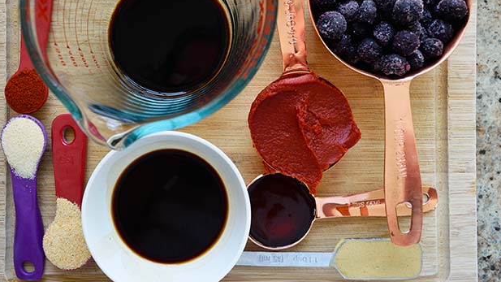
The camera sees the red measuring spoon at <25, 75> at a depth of 54.1 cm.
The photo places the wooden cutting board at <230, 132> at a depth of 54.6 cm.
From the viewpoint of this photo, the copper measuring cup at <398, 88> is 52.0 cm away.
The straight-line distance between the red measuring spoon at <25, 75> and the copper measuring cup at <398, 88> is 22.7 cm.
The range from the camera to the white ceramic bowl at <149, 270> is 52.8 cm.
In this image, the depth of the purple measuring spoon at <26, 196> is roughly 54.1 cm.
